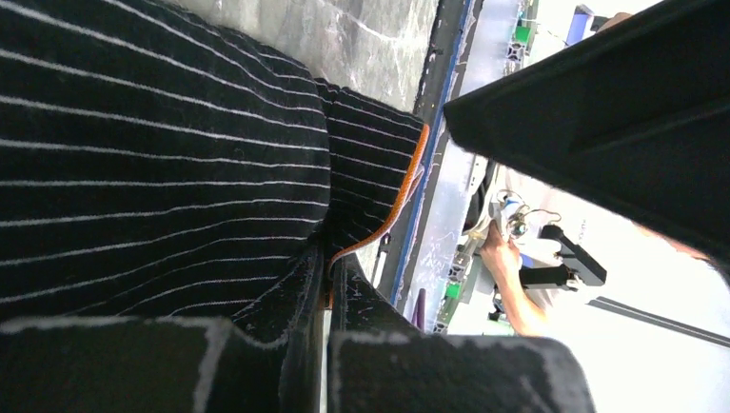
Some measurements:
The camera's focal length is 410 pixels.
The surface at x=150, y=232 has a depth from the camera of 8 cm.
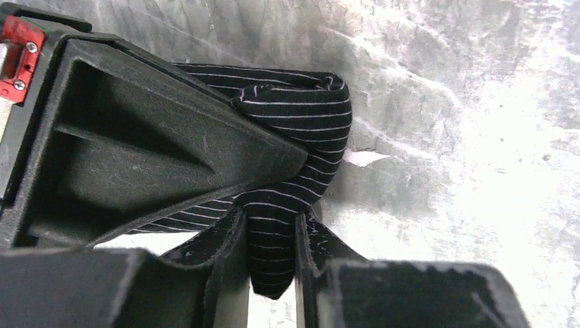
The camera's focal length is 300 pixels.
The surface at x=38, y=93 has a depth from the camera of 8 cm.
